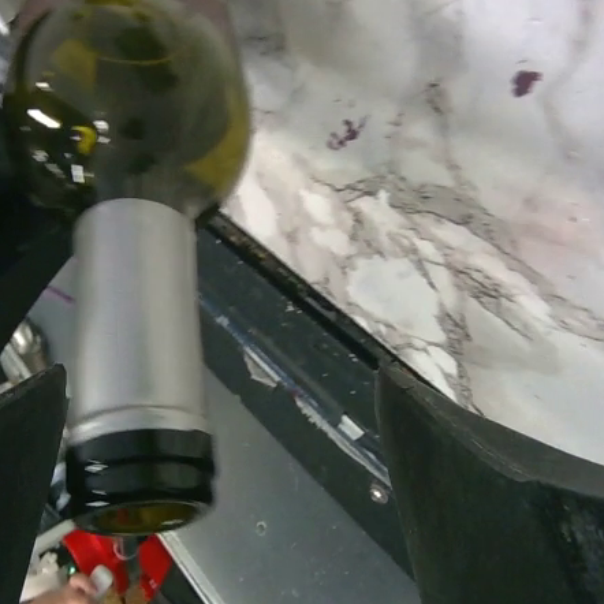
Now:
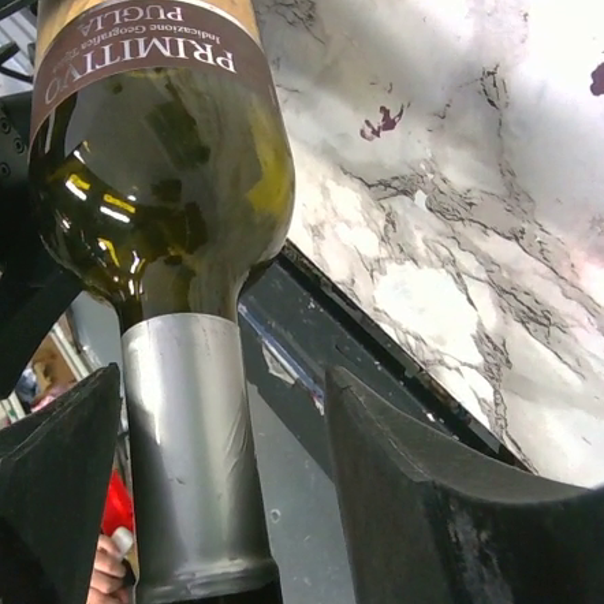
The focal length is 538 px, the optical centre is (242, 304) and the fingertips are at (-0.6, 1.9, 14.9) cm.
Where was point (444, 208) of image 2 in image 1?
[404, 203]
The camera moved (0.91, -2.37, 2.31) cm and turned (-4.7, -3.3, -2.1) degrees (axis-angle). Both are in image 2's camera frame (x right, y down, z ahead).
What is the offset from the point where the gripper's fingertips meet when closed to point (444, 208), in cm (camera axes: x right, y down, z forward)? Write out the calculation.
In image 1: (404, 203)
Lens distortion: small
Corrected for the turn = (404, 203) rotated by (4.7, 3.3, 2.1) degrees = (446, 161)
Disparity in y = 161 - 208 = -47 px
Pixels from centre = 161 - 304 = -143 px
Depth = (focal length × move down - pixels from centre × move ahead) / disparity = (538 × (-2.37) - (-143) × 2.31) / (-47) = (-1275.06 - (-330.33)) / (-47) = -944.73 / (-47) = 20.1 cm
Right of the camera = (x - centre x) × depth / focal length = (444 - 242) × 20.1 / 538 = 7.5 cm
Down from the camera = (y - centre y) × depth / focal length = (208 - 304) × 20.1 / 538 = -3.6 cm
Offset = (right, down, depth) - fingertips = (7.5, -3.6, 20.1) - (-0.6, 1.9, 14.9) = (8.1, -5.5, 5.2) cm
Would closing now pinch that exact spot? no
